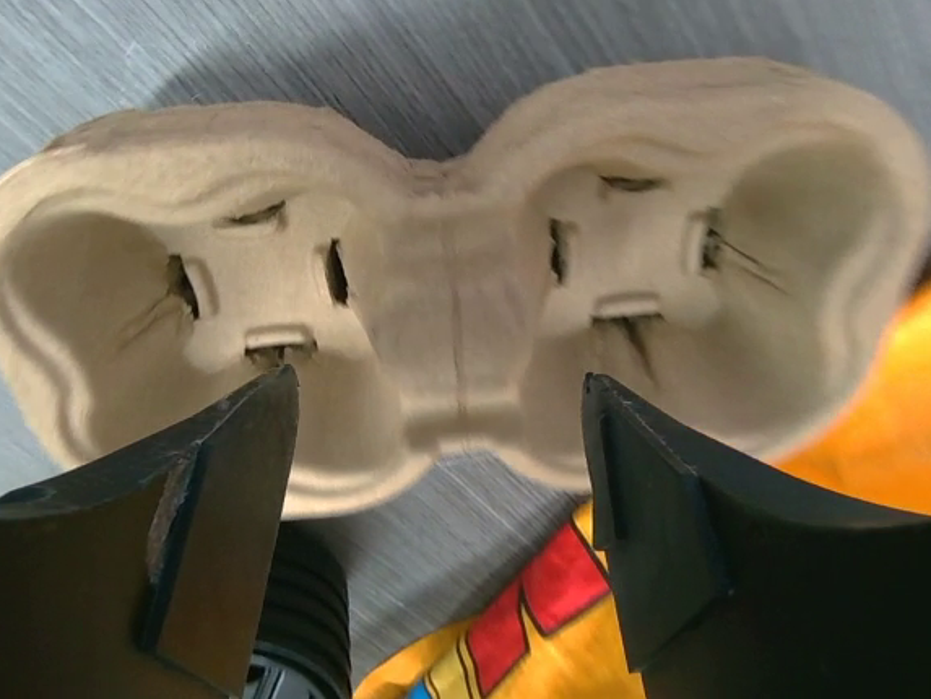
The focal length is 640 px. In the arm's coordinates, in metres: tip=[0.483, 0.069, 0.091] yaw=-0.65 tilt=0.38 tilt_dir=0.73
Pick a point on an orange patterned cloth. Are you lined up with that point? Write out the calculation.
Orange patterned cloth: pixel (546, 641)
Where the gripper would land: (436, 372)
Error right in the image: about 0.044 m
Error up in the image: about -0.142 m
Image right, in the arm's axes = (cos(yaw), sin(yaw)) = (cos(-0.65), sin(-0.65)) = (0.796, -0.605)
Image up, in the arm's axes = (-sin(yaw), cos(yaw)) = (0.605, 0.796)
Move = error right * image right + error up * image up = 0.044 * (0.796, -0.605) + (-0.142) * (0.605, 0.796) = (-0.051, -0.140) m
Goal = tip + move = (0.483, 0.069) + (-0.051, -0.140) = (0.432, -0.071) m
Length of the move = sqrt((-0.051)^2 + (-0.140)^2) = 0.149 m
Lined up (within 0.02 m)? 0.149 >= 0.02, so no
